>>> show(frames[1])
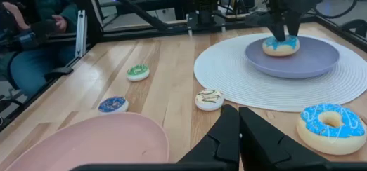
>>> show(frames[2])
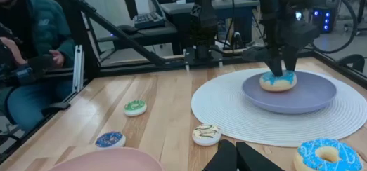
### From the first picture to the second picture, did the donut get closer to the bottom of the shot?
yes

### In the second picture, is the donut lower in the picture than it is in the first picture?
yes

